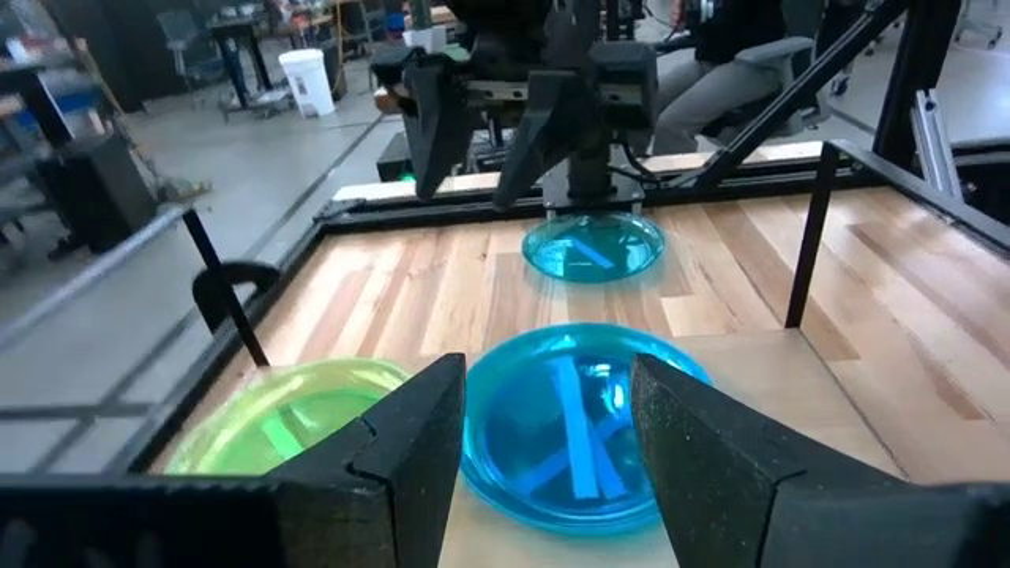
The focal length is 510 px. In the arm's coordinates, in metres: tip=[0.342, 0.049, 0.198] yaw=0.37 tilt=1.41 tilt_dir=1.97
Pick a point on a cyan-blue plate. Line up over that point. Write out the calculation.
Cyan-blue plate: at (575, 426)
Where the gripper would land: below the image
Offset right in the image ≈ 0.006 m
Offset up in the image ≈ 0.143 m
Image right, in the arm's axes = (cos(yaw), sin(yaw)) = (cos(0.37), sin(0.37)) = (0.932, 0.362)
Image up, in the arm's axes = (-sin(yaw), cos(yaw)) = (-0.362, 0.932)
Move = offset right * image right + offset up * image up = 0.006 * (0.932, 0.362) + 0.143 * (-0.362, 0.932) = (-0.046, 0.135) m
Goal = tip + move = (0.342, 0.049) + (-0.046, 0.135) = (0.296, 0.184) m
Length of the move = sqrt((-0.046)^2 + 0.135^2) = 0.143 m
Already lined up (within 0.02 m)? 0.143 >= 0.02, so no
